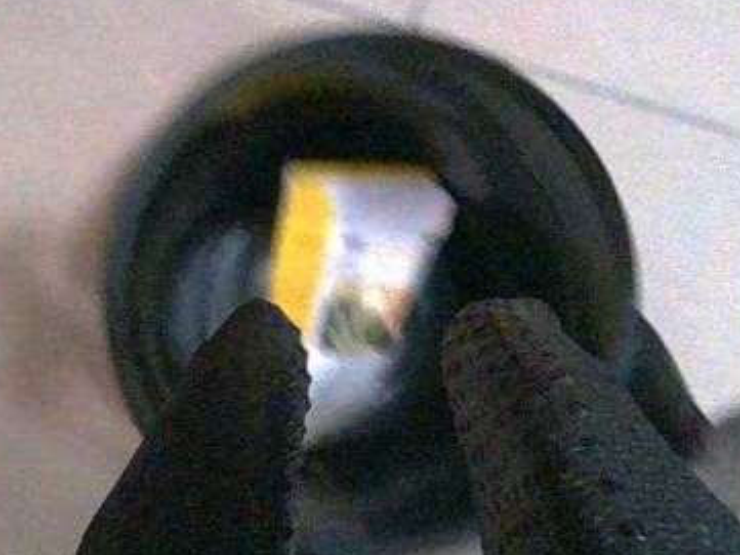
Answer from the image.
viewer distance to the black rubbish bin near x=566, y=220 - 16.8 inches.
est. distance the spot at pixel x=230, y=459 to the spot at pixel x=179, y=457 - 0.2 inches.
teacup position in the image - Not found.
